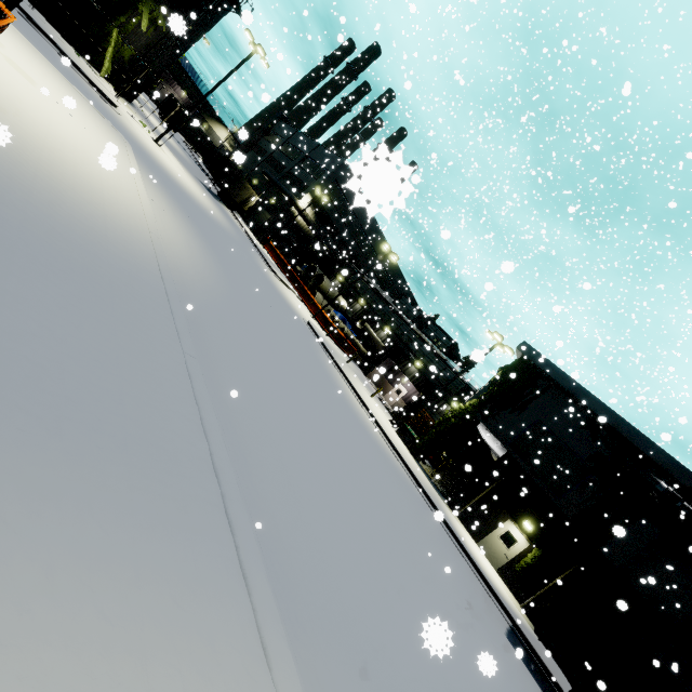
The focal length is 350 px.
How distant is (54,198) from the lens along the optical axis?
602cm

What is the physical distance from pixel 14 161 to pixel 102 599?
6980mm

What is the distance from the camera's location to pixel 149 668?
2.41m

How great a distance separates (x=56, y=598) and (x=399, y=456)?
60.2 feet

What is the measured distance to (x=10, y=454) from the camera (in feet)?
8.55

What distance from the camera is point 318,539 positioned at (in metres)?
6.11

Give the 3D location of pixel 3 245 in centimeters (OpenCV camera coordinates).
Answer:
(-408, -119, 412)

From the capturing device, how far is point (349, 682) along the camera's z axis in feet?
14.2

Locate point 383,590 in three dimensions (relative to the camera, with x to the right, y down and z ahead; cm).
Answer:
(74, 484, 683)

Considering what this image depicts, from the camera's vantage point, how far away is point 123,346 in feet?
15.6

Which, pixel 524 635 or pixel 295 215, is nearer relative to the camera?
pixel 524 635

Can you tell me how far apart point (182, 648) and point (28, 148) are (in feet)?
28.2

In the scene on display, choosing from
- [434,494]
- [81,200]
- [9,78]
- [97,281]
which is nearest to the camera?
[97,281]

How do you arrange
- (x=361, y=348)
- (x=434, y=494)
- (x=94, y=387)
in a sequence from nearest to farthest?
(x=94, y=387) → (x=434, y=494) → (x=361, y=348)

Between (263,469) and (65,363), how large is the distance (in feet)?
11.6

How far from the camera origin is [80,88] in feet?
53.9

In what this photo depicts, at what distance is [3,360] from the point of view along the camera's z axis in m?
3.10

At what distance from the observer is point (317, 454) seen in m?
9.00

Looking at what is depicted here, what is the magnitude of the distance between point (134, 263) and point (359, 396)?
662 inches

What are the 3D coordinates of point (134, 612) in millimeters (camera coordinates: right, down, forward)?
(-1576, 1987, 2580)

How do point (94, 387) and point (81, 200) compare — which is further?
point (81, 200)

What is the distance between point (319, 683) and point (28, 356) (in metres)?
4.69

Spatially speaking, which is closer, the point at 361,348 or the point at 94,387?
the point at 94,387
